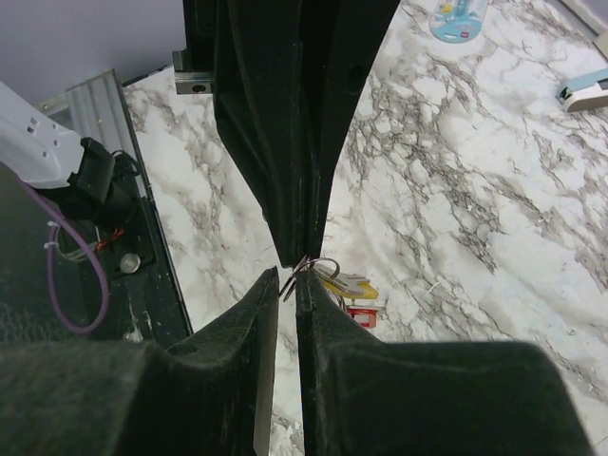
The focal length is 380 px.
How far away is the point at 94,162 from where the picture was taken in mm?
445

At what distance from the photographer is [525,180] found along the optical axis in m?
0.496

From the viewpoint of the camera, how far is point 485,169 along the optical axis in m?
0.509

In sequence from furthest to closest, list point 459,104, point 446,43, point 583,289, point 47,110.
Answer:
point 47,110, point 446,43, point 459,104, point 583,289

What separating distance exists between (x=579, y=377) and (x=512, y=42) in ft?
1.604

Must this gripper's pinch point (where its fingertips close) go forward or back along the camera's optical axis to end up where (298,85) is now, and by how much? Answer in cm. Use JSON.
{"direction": "back", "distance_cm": 2.5}

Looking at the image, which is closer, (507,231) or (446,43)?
(507,231)

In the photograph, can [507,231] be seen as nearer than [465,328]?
No

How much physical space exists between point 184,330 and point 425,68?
1.721 feet

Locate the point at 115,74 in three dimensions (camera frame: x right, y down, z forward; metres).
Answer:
(-0.346, -0.282, 0.674)

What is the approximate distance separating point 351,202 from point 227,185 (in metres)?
0.184

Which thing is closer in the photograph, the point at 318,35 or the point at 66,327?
the point at 318,35

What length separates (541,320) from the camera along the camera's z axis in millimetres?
432

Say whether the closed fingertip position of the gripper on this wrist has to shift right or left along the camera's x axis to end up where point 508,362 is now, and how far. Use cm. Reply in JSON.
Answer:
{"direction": "right", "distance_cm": 2.5}

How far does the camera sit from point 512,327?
0.434 meters

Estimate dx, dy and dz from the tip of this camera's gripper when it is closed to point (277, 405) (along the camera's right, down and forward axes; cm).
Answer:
(-2.6, 18.9, 29.0)

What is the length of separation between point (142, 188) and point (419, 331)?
17.63 inches

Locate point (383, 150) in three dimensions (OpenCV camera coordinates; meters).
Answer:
(0.112, -0.114, 0.541)

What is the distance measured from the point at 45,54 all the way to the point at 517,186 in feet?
2.474

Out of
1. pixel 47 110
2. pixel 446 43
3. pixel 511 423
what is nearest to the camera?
pixel 511 423

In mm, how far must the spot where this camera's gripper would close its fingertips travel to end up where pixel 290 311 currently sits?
338

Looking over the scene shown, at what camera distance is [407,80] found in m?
0.580

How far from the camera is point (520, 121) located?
0.529m

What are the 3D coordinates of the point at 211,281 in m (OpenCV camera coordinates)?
(-0.128, 0.070, 0.506)

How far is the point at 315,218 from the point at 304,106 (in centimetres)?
4.5

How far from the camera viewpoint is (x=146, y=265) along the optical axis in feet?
1.726

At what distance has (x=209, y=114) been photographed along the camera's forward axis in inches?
23.95
